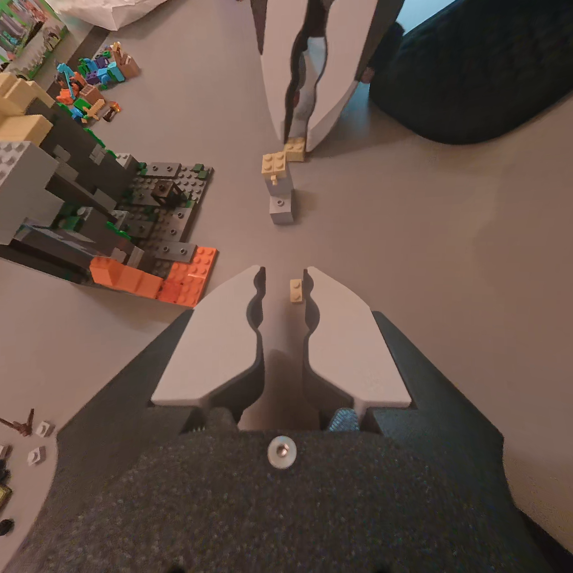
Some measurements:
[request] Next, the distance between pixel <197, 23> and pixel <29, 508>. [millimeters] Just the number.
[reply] 521
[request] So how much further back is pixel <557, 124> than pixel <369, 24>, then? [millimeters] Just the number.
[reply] 28
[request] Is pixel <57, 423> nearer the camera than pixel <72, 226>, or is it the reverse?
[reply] pixel <72, 226>
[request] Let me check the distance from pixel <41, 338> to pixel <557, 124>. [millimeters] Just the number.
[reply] 419
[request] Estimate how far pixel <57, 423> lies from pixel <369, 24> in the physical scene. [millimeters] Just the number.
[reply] 325
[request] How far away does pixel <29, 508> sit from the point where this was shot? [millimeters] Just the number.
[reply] 149
